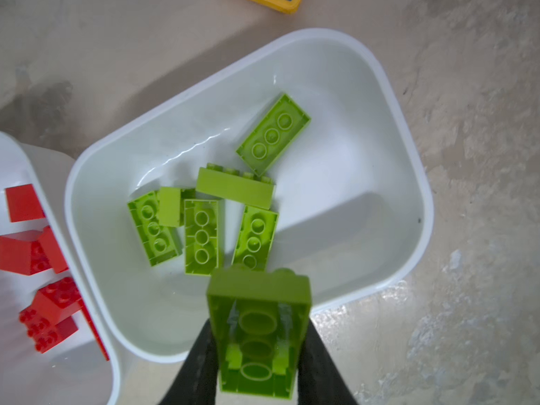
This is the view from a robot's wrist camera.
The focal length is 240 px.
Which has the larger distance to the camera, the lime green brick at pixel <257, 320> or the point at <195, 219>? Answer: the point at <195, 219>
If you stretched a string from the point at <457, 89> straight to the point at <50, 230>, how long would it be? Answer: about 37.5 centimeters
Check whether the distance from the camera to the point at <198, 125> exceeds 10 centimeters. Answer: yes
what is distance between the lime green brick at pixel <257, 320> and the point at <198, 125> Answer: about 16.6 centimeters
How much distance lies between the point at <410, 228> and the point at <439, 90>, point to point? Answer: about 12.2 centimeters
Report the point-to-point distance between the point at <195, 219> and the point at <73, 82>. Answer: about 19.4 centimeters
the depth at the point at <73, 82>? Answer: about 23.2 centimeters
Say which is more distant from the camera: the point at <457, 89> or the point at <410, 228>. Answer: the point at <457, 89>
